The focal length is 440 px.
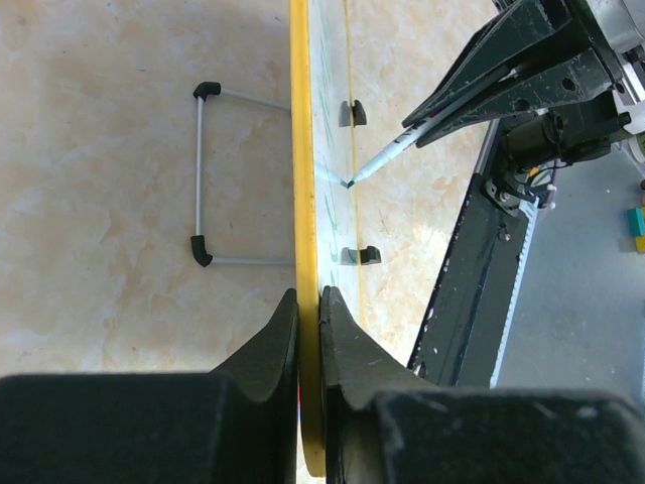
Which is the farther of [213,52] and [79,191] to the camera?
[213,52]

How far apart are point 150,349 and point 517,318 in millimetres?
448

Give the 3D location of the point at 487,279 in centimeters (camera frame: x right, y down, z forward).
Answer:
(20.3, 4.7, 54.0)

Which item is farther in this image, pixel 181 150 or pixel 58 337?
pixel 181 150

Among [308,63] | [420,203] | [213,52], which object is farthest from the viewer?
[420,203]

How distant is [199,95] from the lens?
36.7cm

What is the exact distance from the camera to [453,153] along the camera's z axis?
55.2cm

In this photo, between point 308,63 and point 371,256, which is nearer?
point 308,63

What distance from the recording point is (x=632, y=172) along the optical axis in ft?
2.757

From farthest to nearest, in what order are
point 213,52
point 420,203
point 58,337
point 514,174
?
point 514,174 → point 420,203 → point 213,52 → point 58,337

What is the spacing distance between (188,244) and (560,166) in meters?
0.575

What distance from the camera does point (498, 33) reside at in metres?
0.223

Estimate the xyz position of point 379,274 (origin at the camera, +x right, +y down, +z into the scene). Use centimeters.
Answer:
(5.8, 3.4, 44.9)

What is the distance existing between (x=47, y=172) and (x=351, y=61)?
32.6 cm

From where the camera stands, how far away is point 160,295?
1.064 ft

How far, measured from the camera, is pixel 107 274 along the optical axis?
1.006ft

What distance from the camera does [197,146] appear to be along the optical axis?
0.362 metres

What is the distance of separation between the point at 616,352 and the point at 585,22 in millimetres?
657

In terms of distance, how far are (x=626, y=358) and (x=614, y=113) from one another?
0.430 metres

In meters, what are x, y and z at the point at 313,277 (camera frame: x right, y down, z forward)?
(-0.003, 0.011, 0.129)

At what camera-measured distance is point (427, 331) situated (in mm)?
472

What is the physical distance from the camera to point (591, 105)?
19.23 inches

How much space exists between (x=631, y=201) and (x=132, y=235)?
871 millimetres
